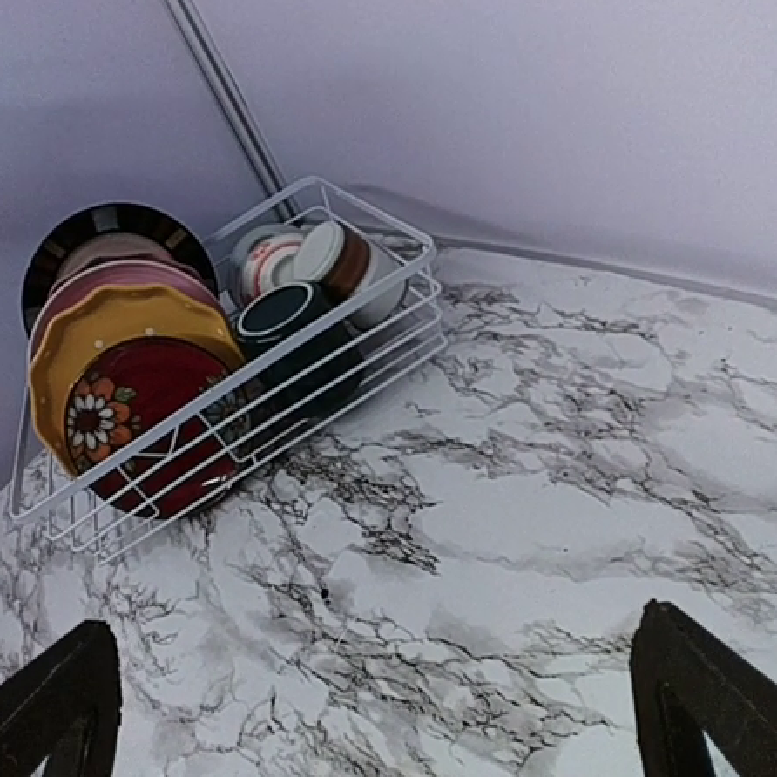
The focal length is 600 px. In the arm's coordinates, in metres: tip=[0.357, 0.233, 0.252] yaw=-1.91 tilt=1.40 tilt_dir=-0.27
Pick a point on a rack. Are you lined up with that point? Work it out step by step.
Rack: pixel (230, 415)
Where the gripper would land if lowered vertically: below the image
Error right in the image ≈ -0.176 m
Error up in the image ≈ 0.290 m
Image right, in the arm's axes = (cos(yaw), sin(yaw)) = (cos(-1.91), sin(-1.91)) = (-0.333, -0.943)
Image up, in the arm's axes = (-sin(yaw), cos(yaw)) = (0.943, -0.333)
Move = error right × image right + error up × image up = -0.176 × (-0.333, -0.943) + 0.290 × (0.943, -0.333) = (0.332, 0.069) m
Goal = tip + move = (0.357, 0.233) + (0.332, 0.069) = (0.689, 0.302) m
Distance to move = √(0.332² + 0.069²) = 0.339 m
Lined up (within 0.02 m)? 0.339 ≥ 0.02, so no
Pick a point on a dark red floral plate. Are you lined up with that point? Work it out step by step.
Dark red floral plate: pixel (141, 380)
Where the gripper would land if lowered vertically: below the image
Error right in the image ≈ -0.244 m
Error up in the image ≈ 0.317 m
Image right, in the arm's axes = (cos(yaw), sin(yaw)) = (cos(-1.91), sin(-1.91)) = (-0.333, -0.943)
Image up, in the arm's axes = (-sin(yaw), cos(yaw)) = (0.943, -0.333)
Move = error right × image right + error up × image up = -0.244 × (-0.333, -0.943) + 0.317 × (0.943, -0.333) = (0.380, 0.125) m
Goal = tip + move = (0.357, 0.233) + (0.380, 0.125) = (0.737, 0.358) m
Distance to move = √(0.380² + 0.125²) = 0.400 m
Lined up (within 0.02 m)? 0.400 ≥ 0.02, so no
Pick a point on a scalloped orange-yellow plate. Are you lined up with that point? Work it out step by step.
Scalloped orange-yellow plate: pixel (114, 316)
Where the gripper would land if lowered vertically: below the image
Error right in the image ≈ -0.251 m
Error up in the image ≈ 0.346 m
Image right, in the arm's axes = (cos(yaw), sin(yaw)) = (cos(-1.91), sin(-1.91)) = (-0.333, -0.943)
Image up, in the arm's axes = (-sin(yaw), cos(yaw)) = (0.943, -0.333)
Move = error right × image right + error up × image up = -0.251 × (-0.333, -0.943) + 0.346 × (0.943, -0.333) = (0.410, 0.121) m
Goal = tip + move = (0.357, 0.233) + (0.410, 0.121) = (0.767, 0.354) m
Distance to move = √(0.410² + 0.121²) = 0.427 m
Lined up (within 0.02 m)? 0.427 ≥ 0.02, so no
